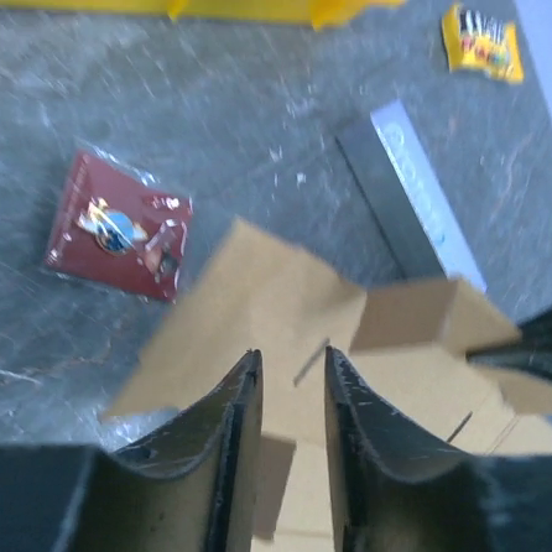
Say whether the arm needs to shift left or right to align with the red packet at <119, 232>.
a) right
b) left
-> b) left
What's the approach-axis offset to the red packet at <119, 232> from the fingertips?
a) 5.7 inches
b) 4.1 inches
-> b) 4.1 inches
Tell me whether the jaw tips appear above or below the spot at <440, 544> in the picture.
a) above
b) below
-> a) above
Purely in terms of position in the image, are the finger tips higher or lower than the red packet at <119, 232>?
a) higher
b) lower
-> b) lower
